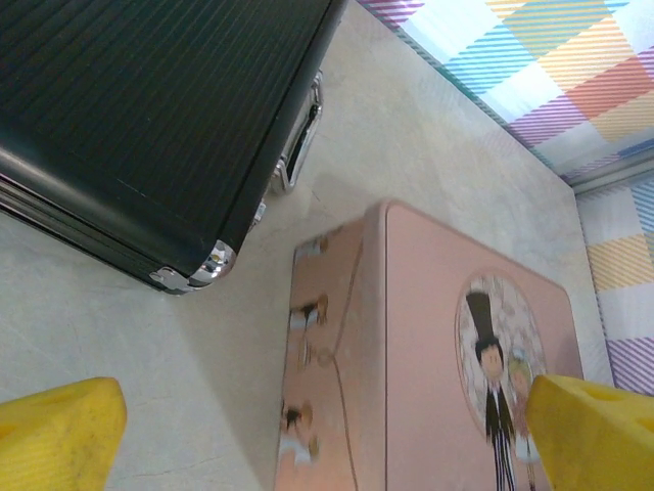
[request] how much sideways and how much vertical for the gripper to target the black case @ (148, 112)
Tell me briefly.
[reply] Go 7.3 cm to the left and 5.0 cm up.
[request] Guess how far the black case is from the lens. Tell me briefly.
[reply] 16.7 cm from the camera.
